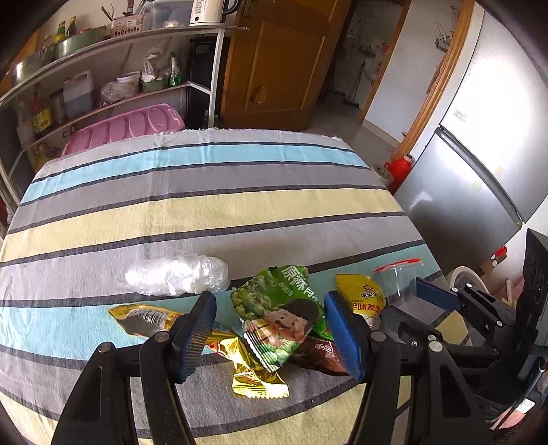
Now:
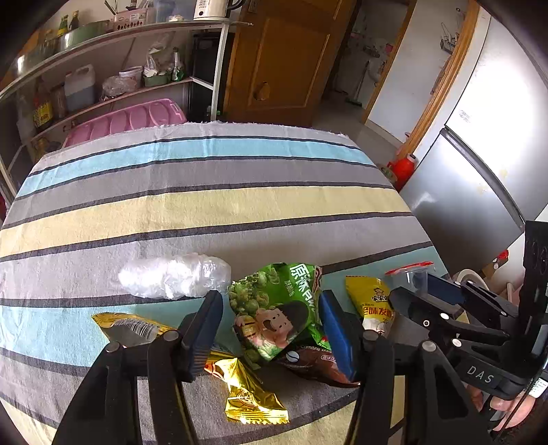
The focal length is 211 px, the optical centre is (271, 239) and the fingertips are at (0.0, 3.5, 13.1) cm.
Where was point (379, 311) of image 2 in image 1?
[367, 307]
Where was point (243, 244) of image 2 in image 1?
[239, 245]
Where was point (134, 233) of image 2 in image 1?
[138, 236]
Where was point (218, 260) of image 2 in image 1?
[216, 260]
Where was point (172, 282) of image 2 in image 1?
[174, 280]
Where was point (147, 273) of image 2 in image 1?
[152, 272]
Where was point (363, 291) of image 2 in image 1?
[353, 288]
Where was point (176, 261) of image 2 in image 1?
[178, 261]
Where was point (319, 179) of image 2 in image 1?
[312, 182]
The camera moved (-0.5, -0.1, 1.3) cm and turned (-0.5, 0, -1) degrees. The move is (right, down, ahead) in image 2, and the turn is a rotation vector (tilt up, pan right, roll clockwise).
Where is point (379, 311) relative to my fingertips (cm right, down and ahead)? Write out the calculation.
Same point in image 1: (367, 307)
Lens distortion: too large to triangulate
Depth: about 13.1 cm
Right of the camera: about 7.7 cm
Down from the camera: about 5.2 cm
Offset = (right, down, depth) - fingertips = (7.7, 5.2, 13.1) - (0.0, 3.5, 13.1) = (7.7, 1.7, 0.0) cm
Between the fingers? no
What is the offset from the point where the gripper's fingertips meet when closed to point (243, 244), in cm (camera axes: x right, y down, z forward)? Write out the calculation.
Same point in image 1: (239, 245)
Lens distortion: small
With the camera's turn undone = (239, 245) rotated by (0.5, 0, 1) degrees = (239, 243)
Parallax in x = 239 - 243 = -4 px, too small to triangulate
Depth: about 16.7 cm
Right of the camera = (x - centre x) * depth / focal length = (243 - 271) * 16.7 / 211 = -2.2 cm
Down from the camera = (y - centre y) * depth / focal length = (244 - 239) * 16.7 / 211 = 0.4 cm
Offset = (right, down, depth) - fingertips = (-2.2, 0.4, 16.7) - (0.0, 3.5, 13.1) = (-2.2, -3.1, 3.6) cm
Between the fingers? no
